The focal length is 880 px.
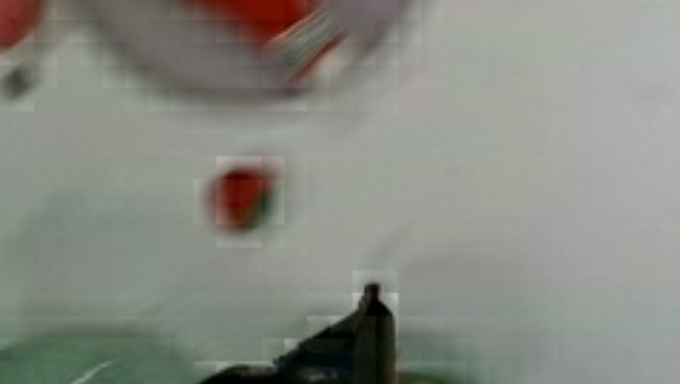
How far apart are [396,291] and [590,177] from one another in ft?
0.508

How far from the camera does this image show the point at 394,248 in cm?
60.5

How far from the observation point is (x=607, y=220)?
23.32 inches

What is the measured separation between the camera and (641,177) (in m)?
0.591

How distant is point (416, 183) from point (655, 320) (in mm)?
190

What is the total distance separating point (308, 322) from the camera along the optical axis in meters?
0.600

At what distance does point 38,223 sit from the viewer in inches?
23.93

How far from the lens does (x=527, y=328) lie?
0.596 metres

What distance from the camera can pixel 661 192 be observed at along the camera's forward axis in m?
0.590

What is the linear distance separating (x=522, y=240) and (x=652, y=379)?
13.1cm

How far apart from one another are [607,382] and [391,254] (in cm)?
17.2

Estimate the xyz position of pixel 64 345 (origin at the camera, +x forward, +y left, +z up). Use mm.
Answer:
(606, 181, -101)

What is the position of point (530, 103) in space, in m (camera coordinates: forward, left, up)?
(0.595, -0.131, 0.061)

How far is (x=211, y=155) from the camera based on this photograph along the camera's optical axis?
60.6 cm

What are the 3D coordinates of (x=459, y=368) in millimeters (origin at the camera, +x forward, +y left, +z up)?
(593, -81, -120)

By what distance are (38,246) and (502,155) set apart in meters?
0.317

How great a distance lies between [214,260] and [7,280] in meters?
0.136

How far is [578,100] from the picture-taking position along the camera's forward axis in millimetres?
593
